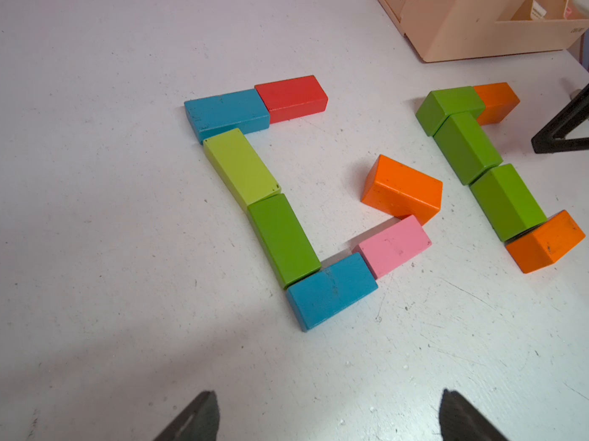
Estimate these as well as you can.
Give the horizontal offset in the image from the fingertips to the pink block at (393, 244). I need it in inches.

2.0 inches to the right

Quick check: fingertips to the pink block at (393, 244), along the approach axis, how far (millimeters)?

135 millimeters

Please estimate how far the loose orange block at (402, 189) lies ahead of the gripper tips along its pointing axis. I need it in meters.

0.158 meters

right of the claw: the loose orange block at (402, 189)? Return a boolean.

True

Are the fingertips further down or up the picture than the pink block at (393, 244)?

Down

